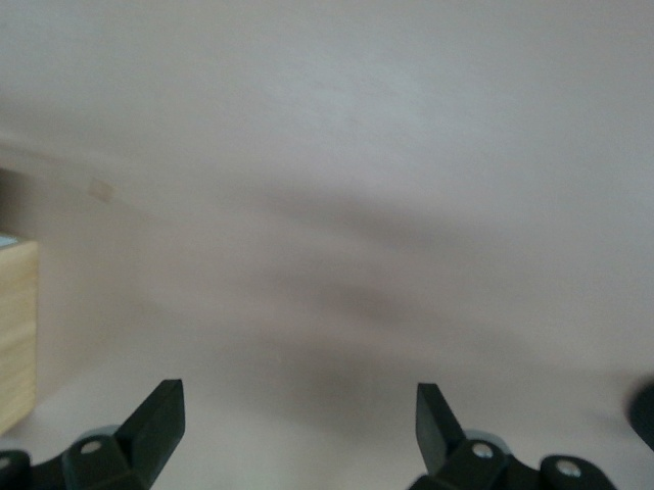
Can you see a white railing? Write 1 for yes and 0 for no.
0
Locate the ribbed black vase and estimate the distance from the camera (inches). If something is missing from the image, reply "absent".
absent
Tell me how far into the scene the box sits, measured from the camera. (Unit: inches)
If something is missing from the image, reply "absent".
19.5
